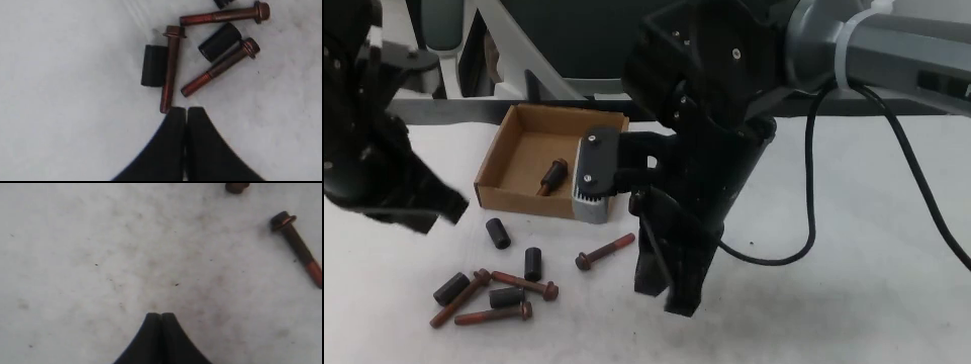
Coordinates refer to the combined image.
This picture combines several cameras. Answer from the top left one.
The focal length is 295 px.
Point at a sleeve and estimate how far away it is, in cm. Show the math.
Position in the image: (153, 66)
Opposite edges: (152, 86), (157, 45)
Size in pixels = √((157 − 152)² + (86 − 45)²) = 41 px
Physical size ≈ 3.3 cm
Distance from the camera = focal length × physical size / size in pixels = 295 × 3.3 / 41 = 23.7 cm
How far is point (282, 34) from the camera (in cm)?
25.9
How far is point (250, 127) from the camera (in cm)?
25.8
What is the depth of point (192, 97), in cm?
25.4
